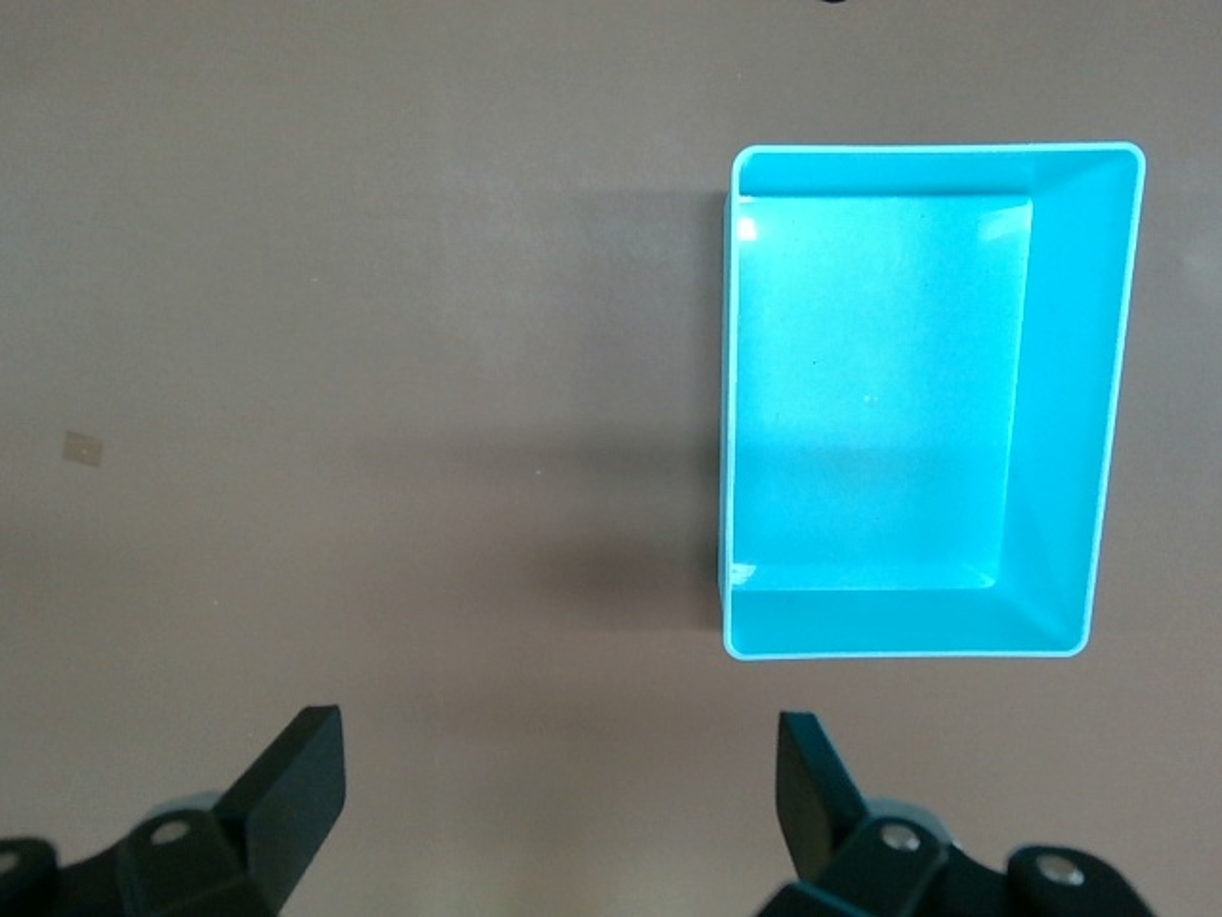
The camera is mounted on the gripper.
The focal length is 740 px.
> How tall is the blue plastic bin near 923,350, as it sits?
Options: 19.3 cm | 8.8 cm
8.8 cm
